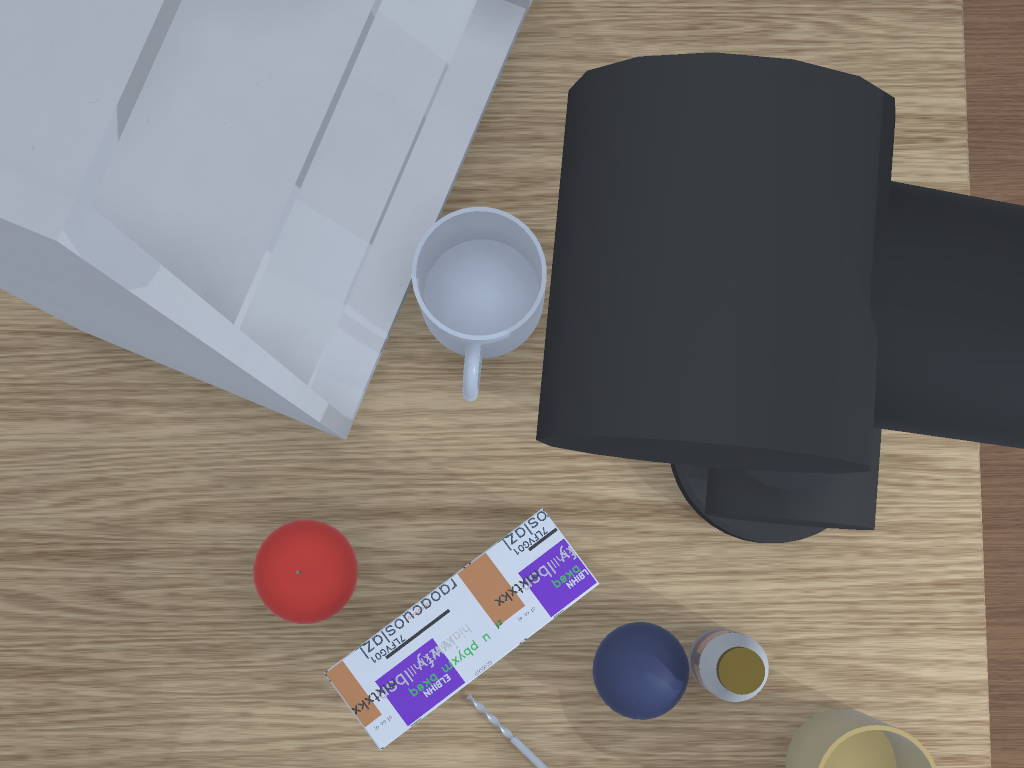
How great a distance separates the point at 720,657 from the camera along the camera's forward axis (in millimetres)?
1054

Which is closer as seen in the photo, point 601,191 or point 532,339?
point 601,191

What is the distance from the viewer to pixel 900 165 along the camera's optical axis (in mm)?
1191

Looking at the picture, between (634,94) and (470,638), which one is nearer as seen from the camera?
(634,94)

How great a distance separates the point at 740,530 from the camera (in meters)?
1.128

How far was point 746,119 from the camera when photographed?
0.485 m

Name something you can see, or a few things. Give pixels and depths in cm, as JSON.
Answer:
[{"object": "ball", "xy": [640, 670], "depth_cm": 108.7}]

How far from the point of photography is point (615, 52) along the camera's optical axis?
120.0 centimetres

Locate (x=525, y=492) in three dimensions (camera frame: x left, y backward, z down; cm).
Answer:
(-1.0, -116.6, 7.8)

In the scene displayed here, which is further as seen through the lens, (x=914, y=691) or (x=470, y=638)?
(x=914, y=691)

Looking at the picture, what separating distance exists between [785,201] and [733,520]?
26.29 inches

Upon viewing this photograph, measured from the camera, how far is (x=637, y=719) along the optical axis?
1.112 meters

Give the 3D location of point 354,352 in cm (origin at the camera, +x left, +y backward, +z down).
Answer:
(11.3, -116.3, -2.3)

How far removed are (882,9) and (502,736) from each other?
60.1 centimetres

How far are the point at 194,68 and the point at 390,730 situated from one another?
430mm

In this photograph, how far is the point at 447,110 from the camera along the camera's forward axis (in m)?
1.182

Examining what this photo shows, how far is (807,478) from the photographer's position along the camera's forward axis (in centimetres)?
91.4

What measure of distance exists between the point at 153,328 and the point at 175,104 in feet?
0.312
